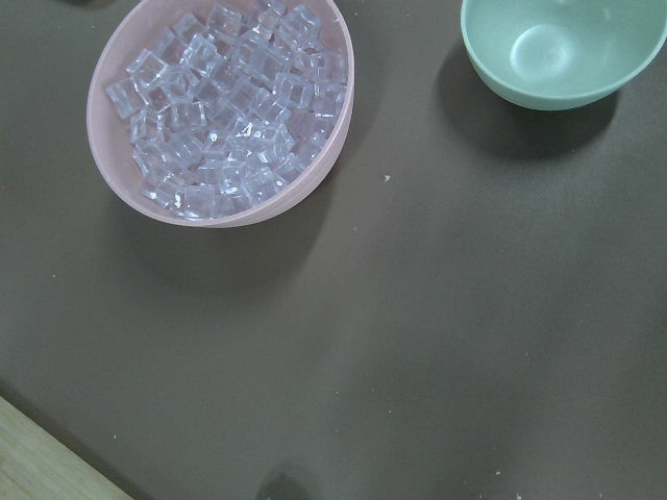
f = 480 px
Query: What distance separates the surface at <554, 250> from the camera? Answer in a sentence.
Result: The camera is 348 millimeters from the surface at <554, 250>.
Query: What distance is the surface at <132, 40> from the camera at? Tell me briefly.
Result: Looks like 370 millimeters.
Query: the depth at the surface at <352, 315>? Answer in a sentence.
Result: The camera is 372 millimeters from the surface at <352, 315>.
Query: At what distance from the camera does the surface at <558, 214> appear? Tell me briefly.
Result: Around 353 millimeters.
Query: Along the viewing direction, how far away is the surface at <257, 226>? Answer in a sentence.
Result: I'd estimate 405 millimeters.
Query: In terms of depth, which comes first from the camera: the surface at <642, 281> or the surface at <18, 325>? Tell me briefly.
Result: The surface at <642, 281>, I think.
